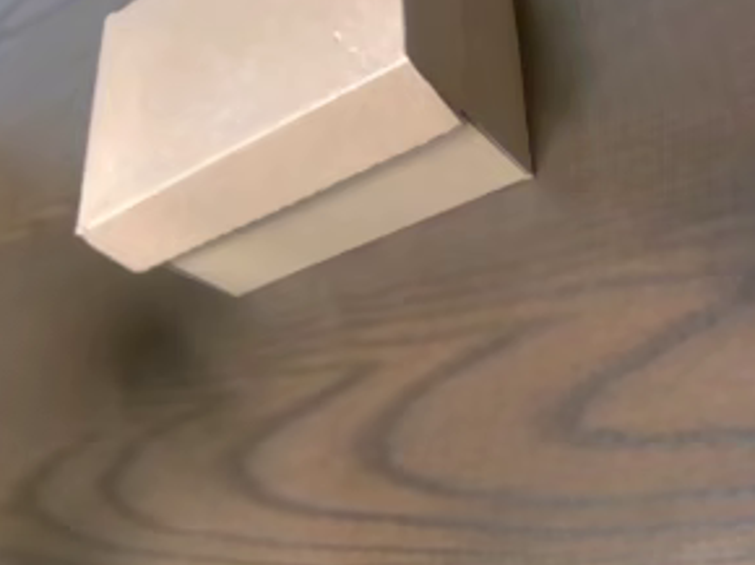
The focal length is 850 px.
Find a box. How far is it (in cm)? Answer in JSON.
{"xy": [308, 108], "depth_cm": 32.8}
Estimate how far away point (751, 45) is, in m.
0.337
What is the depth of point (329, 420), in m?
0.425
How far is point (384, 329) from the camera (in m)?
0.417
